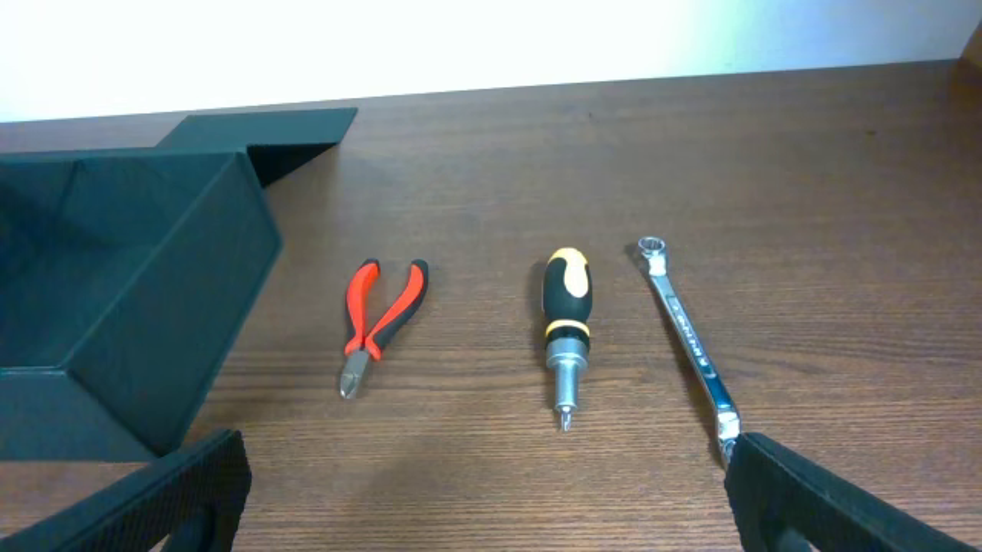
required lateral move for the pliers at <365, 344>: left
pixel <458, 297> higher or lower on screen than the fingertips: higher
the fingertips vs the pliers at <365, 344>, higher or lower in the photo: lower
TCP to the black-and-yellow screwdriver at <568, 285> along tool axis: 0.19 meters
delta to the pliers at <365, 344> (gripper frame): 0.07 meters left, then 0.09 meters down, then 0.17 meters forward
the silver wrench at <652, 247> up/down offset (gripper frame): 0.06 meters down
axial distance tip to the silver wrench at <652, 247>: 0.25 meters
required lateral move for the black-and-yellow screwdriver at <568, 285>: right
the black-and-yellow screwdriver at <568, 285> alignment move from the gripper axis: 0.05 meters right, then 0.06 meters down
